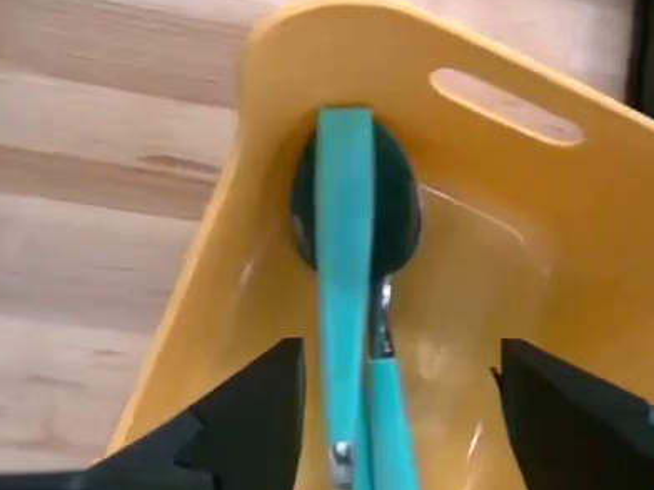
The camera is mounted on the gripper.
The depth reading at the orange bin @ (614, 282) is 0.179 m.
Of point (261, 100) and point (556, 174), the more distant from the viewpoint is point (556, 174).
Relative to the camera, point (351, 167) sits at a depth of 0.166 m.
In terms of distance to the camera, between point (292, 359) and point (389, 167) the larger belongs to point (389, 167).
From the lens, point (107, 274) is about 0.202 m away.
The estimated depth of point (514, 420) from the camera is 0.094 m.
